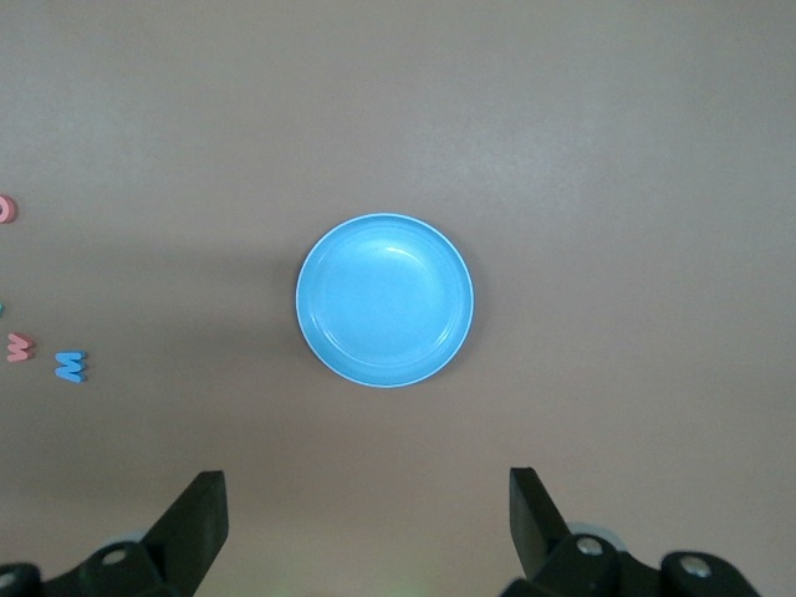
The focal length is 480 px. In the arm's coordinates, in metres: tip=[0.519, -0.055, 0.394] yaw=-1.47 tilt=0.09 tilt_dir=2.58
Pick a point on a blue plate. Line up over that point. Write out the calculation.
Blue plate: at (386, 285)
Where the gripper would land: (406, 288)
Error right in the image ~ -0.024 m
Error up in the image ~ 0.004 m
Image right, in the arm's axes = (cos(yaw), sin(yaw)) = (cos(-1.47), sin(-1.47)) = (0.101, -0.995)
Image up, in the arm's axes = (-sin(yaw), cos(yaw)) = (0.995, 0.101)
Move = error right * image right + error up * image up = -0.024 * (0.101, -0.995) + 0.004 * (0.995, 0.101) = (0.002, 0.024) m
Target = tip + move = (0.519, -0.055) + (0.002, 0.024) = (0.521, -0.031) m
Distance to move = sqrt(0.002**2 + 0.024**2) = 0.024 m
Already lined up (within 0.02 m)? 0.024 >= 0.02, so no
